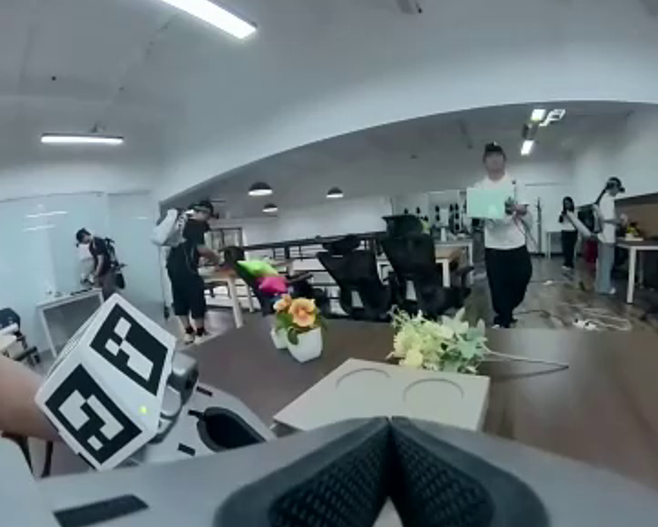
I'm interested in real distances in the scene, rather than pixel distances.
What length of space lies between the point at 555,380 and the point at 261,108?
4084 millimetres

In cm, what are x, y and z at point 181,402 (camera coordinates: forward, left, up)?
(18.8, 11.5, -10.0)

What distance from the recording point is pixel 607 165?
2.832 m

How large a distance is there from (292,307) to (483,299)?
3.231m

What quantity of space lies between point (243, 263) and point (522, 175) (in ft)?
16.173

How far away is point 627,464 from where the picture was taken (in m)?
0.140

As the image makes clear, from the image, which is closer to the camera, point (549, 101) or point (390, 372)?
point (390, 372)

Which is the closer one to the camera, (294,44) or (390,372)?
(390,372)

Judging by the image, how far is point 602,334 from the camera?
416 mm

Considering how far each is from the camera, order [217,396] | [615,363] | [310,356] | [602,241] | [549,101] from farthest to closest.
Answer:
1. [602,241]
2. [549,101]
3. [310,356]
4. [615,363]
5. [217,396]

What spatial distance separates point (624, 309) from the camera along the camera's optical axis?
1.852m

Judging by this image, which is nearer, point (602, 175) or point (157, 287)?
point (602, 175)

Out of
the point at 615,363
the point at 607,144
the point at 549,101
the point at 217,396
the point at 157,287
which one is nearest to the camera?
the point at 217,396

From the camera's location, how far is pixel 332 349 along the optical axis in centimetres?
64.0

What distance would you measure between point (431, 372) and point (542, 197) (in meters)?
5.470

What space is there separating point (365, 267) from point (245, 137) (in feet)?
9.365

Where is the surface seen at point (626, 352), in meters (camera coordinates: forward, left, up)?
(0.323, -0.572, -0.171)

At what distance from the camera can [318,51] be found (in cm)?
291.4

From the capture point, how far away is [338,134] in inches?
116.39

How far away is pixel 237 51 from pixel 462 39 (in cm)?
280.5

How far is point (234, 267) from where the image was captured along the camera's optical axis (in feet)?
8.029

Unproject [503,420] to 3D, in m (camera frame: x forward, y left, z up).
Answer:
(0.288, -0.230, -0.216)

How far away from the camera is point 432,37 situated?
2.222 m
